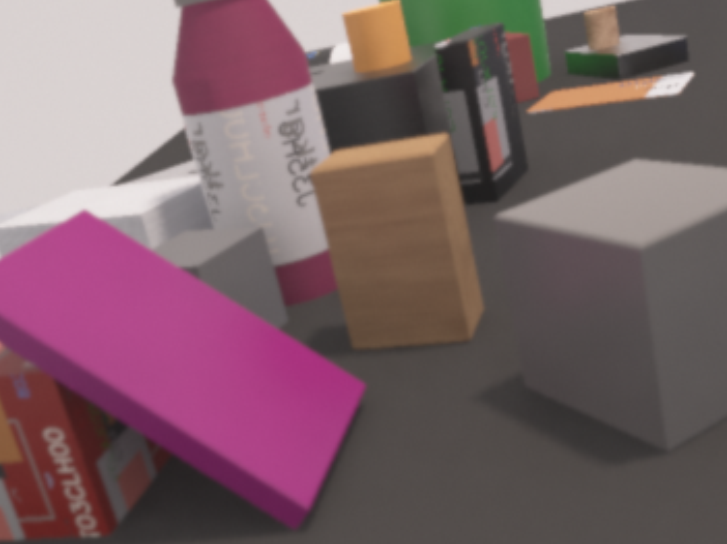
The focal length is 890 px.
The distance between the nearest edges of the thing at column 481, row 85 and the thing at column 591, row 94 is 13 centimetres.
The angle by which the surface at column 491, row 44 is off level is 89°.
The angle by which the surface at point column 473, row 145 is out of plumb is 0°.
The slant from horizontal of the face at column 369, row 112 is 90°.
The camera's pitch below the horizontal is 19°.
